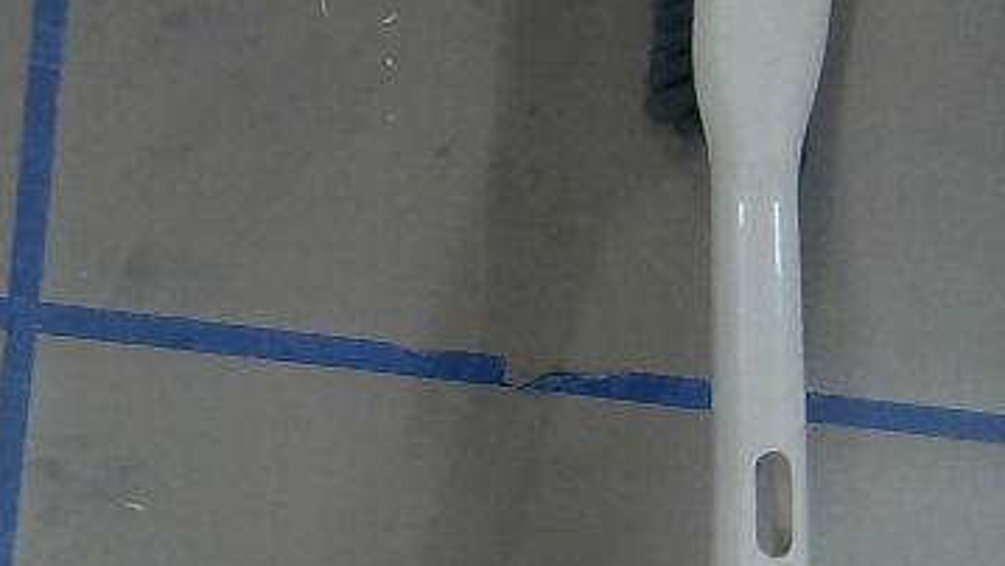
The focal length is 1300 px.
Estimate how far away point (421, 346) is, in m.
0.413
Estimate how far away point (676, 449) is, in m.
0.426
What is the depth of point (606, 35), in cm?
40.8
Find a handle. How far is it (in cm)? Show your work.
Location: (762, 407)
Opposite edges: (713, 384), (800, 383)
Span in pixels = sqrt((800 - 713)^2 + (384 - 383)^2) = 87 px
Actual span ≈ 2.2 cm
Depth = focal length * actual span / span in pixels = 1300 * 2.2 / 87 = 32.9 cm
